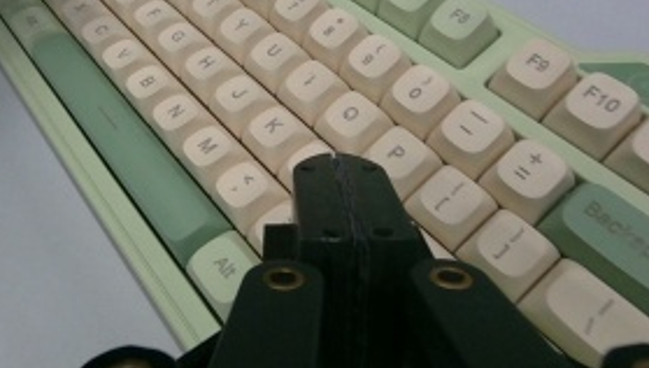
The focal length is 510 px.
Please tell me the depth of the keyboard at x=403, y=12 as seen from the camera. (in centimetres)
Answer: 16.3
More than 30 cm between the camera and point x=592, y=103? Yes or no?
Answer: No.
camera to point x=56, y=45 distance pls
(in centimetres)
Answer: 18.6
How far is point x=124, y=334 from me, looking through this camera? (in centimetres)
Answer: 15.5
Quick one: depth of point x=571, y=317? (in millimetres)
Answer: 116
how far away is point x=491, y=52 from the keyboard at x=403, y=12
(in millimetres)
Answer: 30
